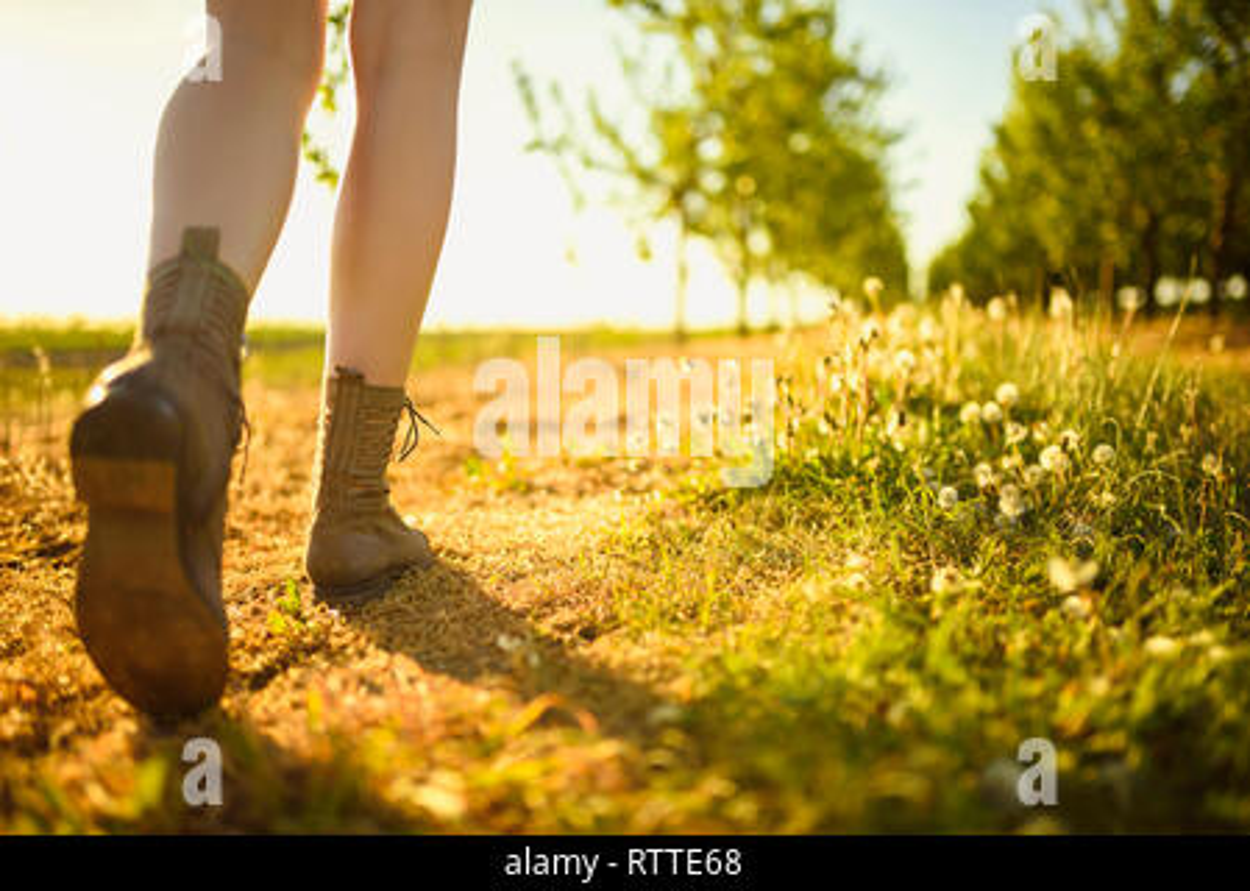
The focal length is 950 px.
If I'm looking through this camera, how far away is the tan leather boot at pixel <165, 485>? Maybe 69 centimetres.
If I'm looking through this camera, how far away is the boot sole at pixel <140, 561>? Maybe 69 centimetres.
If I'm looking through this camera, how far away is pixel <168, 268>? Maybe 74 centimetres.
